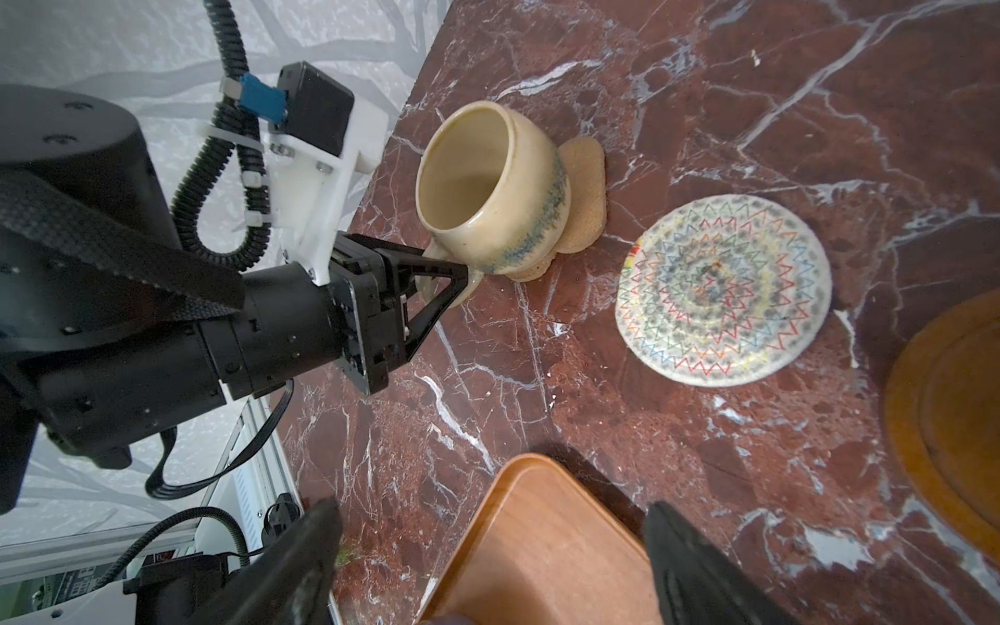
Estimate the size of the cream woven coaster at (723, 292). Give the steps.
Physical size ≈ 10.5 cm
Opposite edges: (719, 387), (730, 194)
Size in the image = sqrt((730 - 719)^2 + (387 - 194)^2) = 193 px
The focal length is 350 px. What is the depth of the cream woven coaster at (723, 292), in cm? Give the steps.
Distance = focal length * physical size / size in the image = 350 * 10.5 / 193 = 19.0 cm
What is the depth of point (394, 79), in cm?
52.1
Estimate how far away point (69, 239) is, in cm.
9.6
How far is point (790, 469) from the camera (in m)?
0.17
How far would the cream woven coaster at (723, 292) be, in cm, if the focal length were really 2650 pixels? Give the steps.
Distance = focal length * physical size / size in the image = 2650 * 10.5 / 193 = 144.2 cm
